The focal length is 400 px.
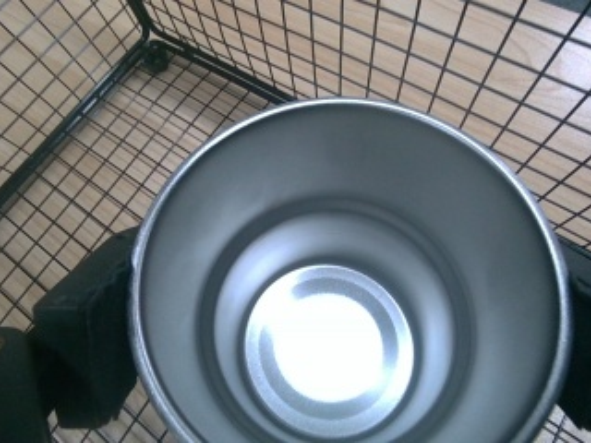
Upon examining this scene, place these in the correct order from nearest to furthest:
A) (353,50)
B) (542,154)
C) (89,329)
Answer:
(89,329)
(542,154)
(353,50)

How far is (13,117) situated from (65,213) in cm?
7.6

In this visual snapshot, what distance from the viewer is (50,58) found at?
0.235m

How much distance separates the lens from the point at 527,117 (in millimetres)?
189

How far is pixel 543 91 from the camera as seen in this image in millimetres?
194

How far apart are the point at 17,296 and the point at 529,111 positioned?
255 mm

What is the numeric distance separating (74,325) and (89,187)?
16.0 centimetres

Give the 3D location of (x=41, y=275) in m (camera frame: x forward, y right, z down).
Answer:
(0.186, -0.120, 0.026)

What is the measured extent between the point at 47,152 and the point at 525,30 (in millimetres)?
256

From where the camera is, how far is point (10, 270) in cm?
18.9

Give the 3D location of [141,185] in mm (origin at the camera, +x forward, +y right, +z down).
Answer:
(196, -76, -18)

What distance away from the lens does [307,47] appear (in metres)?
0.217

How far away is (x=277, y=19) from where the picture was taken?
0.747 ft

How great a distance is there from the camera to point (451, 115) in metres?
0.195

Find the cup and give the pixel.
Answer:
[333,277]

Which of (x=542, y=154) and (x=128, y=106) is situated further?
(x=128, y=106)

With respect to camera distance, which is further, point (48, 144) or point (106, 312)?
point (48, 144)

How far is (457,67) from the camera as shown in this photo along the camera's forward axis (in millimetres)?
203
